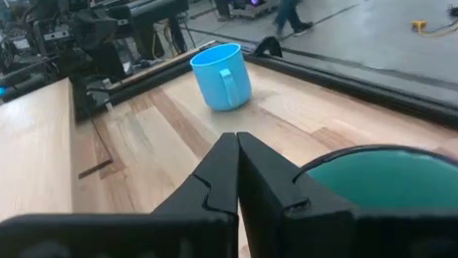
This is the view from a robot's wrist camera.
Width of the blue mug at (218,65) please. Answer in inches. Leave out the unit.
3.1

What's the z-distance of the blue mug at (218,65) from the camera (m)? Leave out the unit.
0.488

